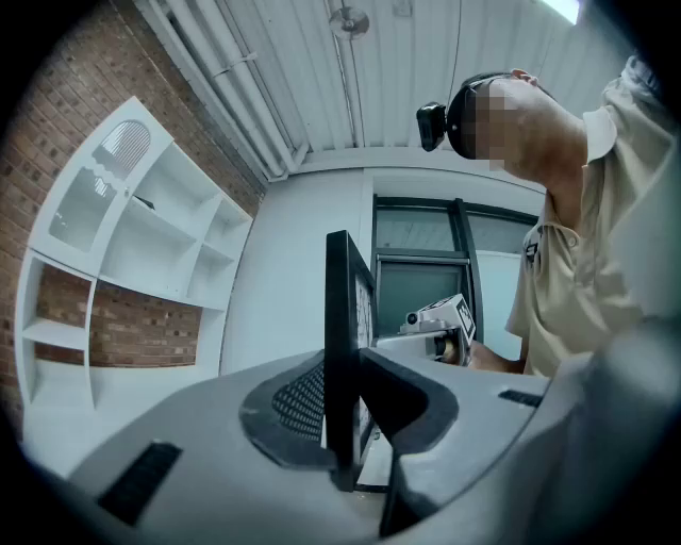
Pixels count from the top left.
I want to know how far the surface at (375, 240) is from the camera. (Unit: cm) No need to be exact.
About 148 cm.
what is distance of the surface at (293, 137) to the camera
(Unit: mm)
That's 1343 mm.
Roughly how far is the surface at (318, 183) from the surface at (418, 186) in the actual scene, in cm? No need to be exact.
Best guess: 102 cm.
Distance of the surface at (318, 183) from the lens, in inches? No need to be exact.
The depth is 59 in.
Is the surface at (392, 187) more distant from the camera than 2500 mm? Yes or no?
no
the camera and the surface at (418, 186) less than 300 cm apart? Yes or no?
yes
